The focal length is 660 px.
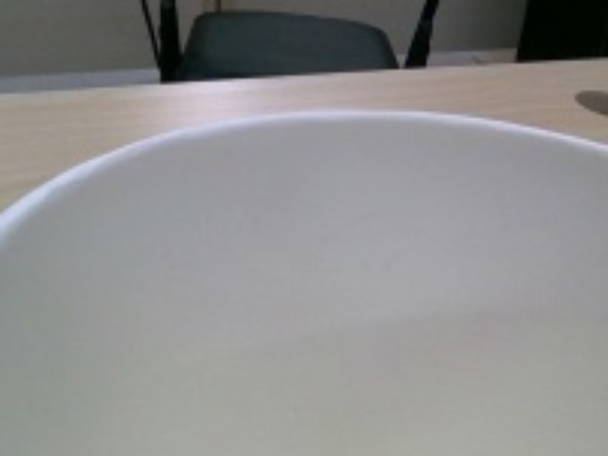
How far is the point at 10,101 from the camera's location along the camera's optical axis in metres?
0.38

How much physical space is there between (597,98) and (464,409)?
416 millimetres

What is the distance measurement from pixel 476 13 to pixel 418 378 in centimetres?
179.4

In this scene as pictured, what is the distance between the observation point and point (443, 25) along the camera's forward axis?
1723mm

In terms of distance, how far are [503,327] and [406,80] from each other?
377 mm

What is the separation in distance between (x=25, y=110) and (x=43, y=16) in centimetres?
115.8

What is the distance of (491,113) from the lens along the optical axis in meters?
0.42

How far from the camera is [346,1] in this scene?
1612mm

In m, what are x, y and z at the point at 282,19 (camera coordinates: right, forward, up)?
(-0.041, 1.305, 0.421)

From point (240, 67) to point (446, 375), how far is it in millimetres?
1026

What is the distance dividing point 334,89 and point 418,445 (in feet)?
1.14

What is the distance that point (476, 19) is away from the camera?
1.75 m

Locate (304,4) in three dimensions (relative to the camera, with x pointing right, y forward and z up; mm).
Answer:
(1, 1582, 549)

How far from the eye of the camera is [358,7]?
64.05 inches

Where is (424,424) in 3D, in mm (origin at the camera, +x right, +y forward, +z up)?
(20, 109, -32)

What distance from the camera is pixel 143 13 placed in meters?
1.44

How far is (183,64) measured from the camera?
1.11m

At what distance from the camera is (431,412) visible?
0.11m
